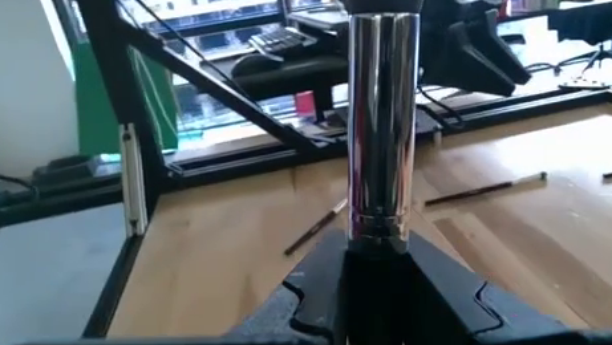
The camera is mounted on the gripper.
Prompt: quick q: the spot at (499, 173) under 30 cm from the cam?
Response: no

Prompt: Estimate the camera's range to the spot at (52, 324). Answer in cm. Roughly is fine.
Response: about 40 cm

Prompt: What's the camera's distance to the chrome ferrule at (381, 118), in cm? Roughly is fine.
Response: about 8 cm

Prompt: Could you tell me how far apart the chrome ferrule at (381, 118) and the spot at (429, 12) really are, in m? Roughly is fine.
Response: about 0.34 m

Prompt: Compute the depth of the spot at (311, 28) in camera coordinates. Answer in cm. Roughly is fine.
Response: about 115 cm

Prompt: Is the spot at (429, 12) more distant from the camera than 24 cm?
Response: yes

